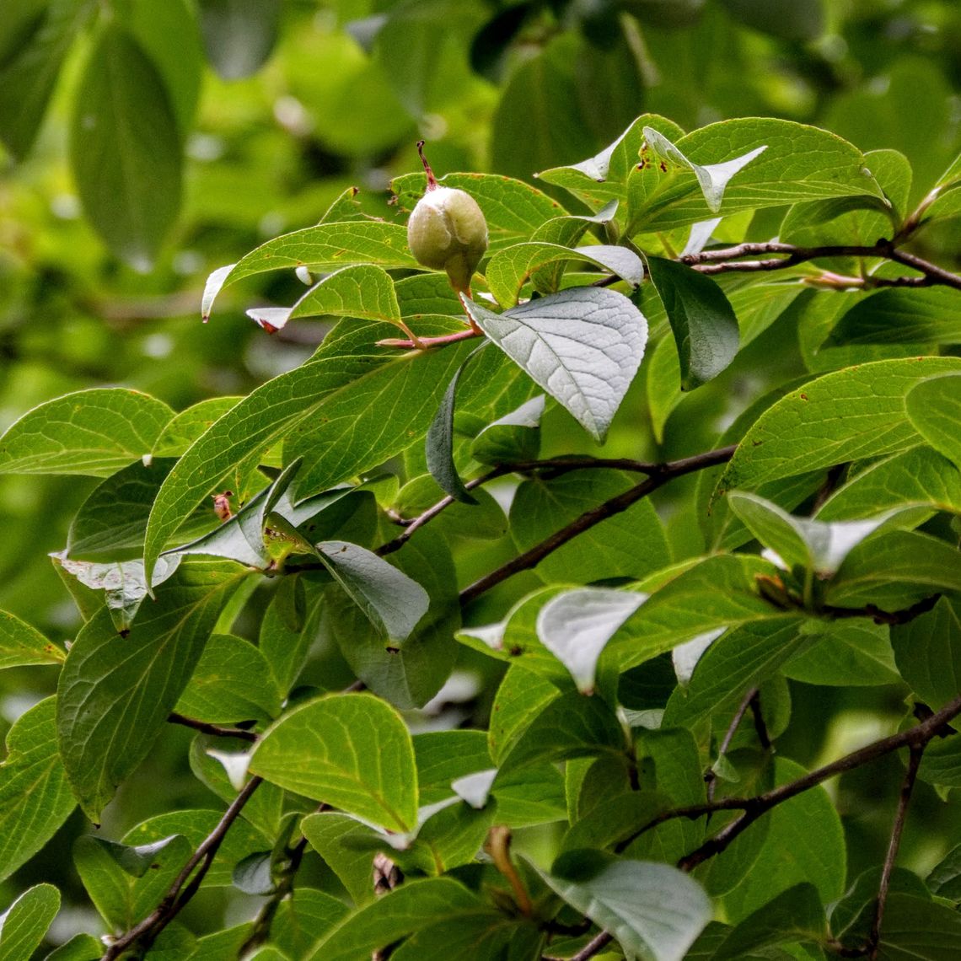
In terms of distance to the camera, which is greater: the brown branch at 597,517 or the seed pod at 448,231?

The brown branch

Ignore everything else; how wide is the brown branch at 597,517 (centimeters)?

0.4 cm

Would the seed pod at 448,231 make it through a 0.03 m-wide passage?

Yes

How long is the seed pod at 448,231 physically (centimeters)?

3.0 cm

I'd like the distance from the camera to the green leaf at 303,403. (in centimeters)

36.8 cm

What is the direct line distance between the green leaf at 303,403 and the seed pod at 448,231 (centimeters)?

4.6 cm

